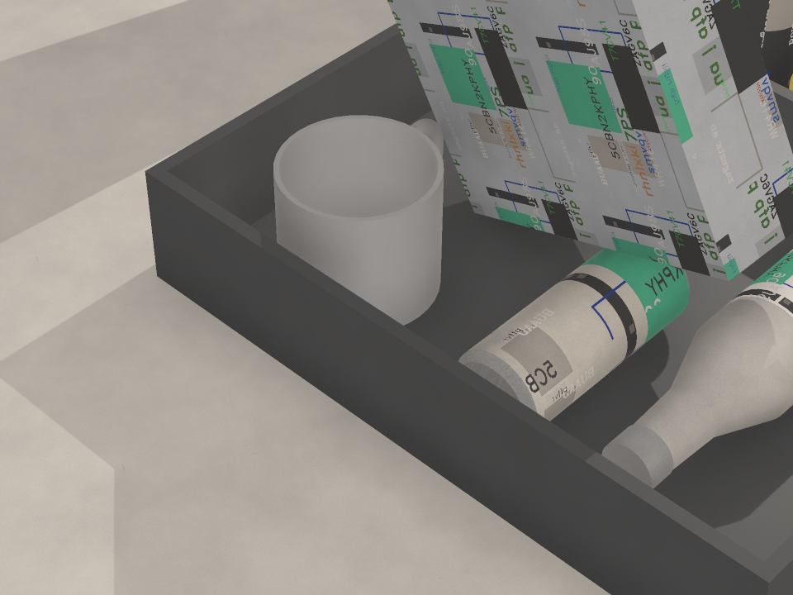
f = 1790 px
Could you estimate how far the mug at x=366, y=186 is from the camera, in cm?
Around 100.8 cm.

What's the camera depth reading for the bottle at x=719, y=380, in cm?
Around 87.3 cm.

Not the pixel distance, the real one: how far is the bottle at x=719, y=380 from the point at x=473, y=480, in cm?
Around 12.9 cm.

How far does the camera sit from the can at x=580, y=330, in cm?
Around 89.8 cm.

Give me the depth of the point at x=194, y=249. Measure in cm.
Around 95.9 cm.

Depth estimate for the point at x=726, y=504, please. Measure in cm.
Around 87.9 cm.

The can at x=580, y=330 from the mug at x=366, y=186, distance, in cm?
Around 17.4 cm.

